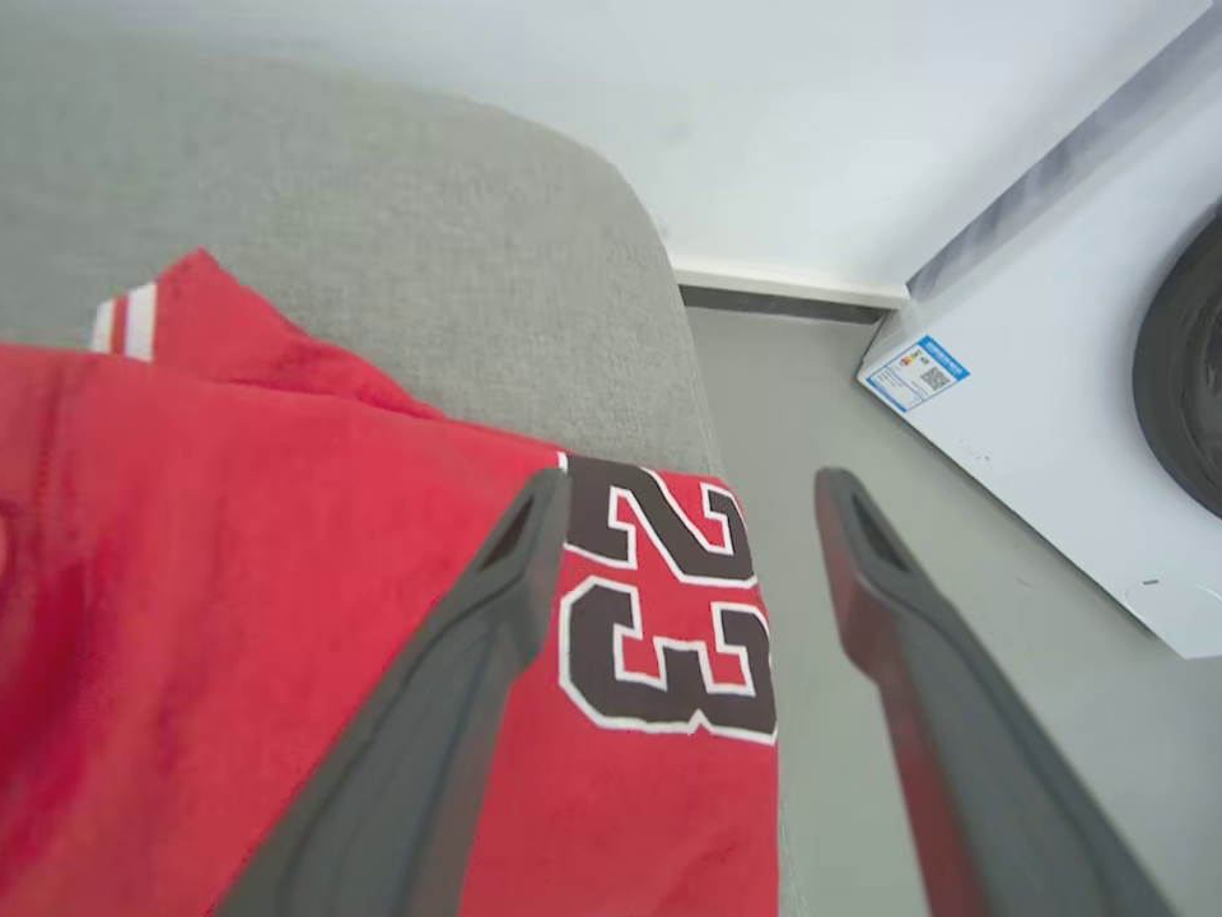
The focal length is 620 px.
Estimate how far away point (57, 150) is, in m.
0.19
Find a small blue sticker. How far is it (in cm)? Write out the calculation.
Location: (918, 372)
Edges: (887, 398), (948, 354)
Size in pixels = √((948 - 887)² + (398 - 354)²) = 75 px
Real size ≈ 8.6 cm
Depth = focal length · real size / size in pixels = 620 · 8.6 / 75 = 71.1 cm
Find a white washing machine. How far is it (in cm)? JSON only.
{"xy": [1043, 447], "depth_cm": 71.6}
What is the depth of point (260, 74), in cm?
24.9
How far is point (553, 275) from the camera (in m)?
0.26
